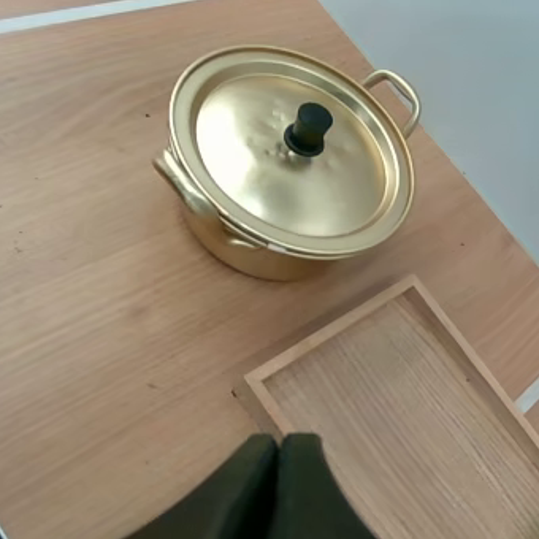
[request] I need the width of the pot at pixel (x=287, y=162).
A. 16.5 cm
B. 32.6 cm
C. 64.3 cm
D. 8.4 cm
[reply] A.
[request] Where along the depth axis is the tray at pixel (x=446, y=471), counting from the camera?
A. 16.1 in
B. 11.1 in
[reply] A.
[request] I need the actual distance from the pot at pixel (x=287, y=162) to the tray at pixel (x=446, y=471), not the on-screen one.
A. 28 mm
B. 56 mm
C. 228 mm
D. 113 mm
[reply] C.
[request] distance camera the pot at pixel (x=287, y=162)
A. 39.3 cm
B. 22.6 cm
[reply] A.
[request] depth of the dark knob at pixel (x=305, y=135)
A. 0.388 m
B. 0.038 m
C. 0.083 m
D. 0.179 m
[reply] A.
